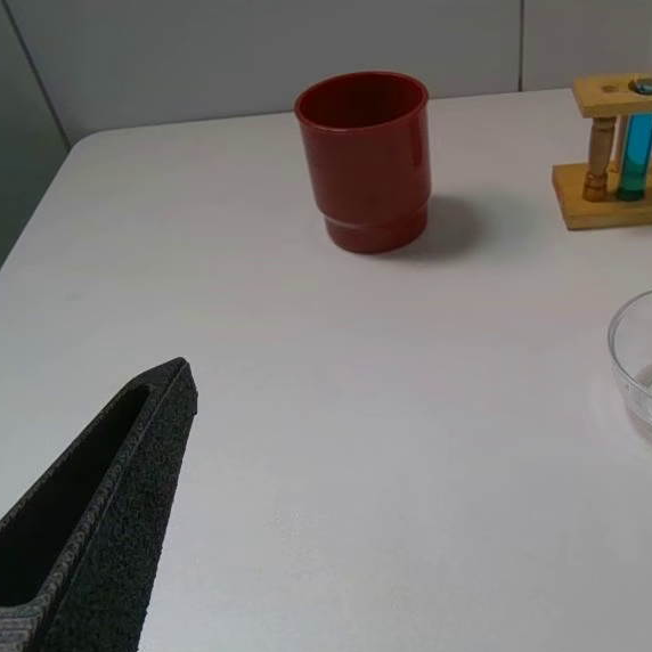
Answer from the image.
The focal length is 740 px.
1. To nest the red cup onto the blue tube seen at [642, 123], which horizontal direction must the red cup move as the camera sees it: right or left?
right
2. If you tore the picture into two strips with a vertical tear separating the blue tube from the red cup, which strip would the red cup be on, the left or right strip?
left
